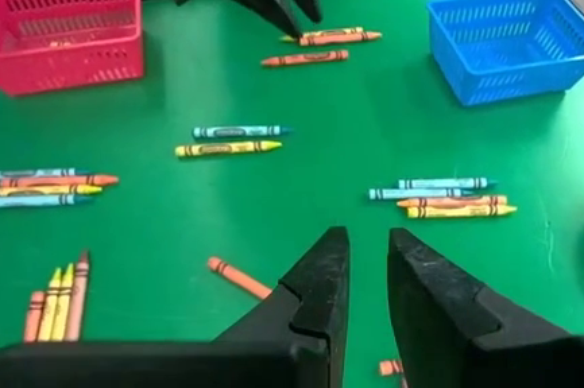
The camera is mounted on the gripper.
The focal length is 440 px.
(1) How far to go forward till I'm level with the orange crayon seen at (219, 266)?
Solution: 19 centimeters.
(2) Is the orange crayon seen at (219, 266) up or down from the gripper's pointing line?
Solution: Down.
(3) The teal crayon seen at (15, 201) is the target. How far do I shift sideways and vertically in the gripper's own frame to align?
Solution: Left by 27 centimeters, down by 9 centimeters.
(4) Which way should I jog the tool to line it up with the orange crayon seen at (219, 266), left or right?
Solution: Left.
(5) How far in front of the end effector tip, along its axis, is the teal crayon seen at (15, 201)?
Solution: 22 centimeters.
